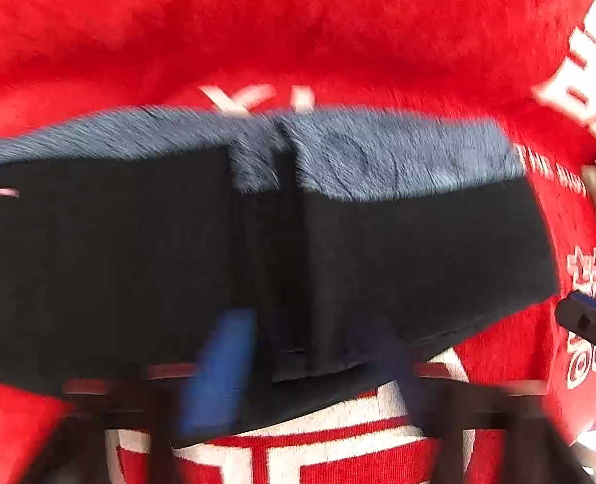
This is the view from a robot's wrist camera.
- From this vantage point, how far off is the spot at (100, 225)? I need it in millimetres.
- 171 millimetres
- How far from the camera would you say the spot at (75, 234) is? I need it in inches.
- 6.5 inches
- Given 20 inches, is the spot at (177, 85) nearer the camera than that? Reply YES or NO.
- YES
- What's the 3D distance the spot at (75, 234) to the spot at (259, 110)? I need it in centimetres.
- 17.7 centimetres
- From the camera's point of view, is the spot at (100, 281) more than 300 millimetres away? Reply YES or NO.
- NO
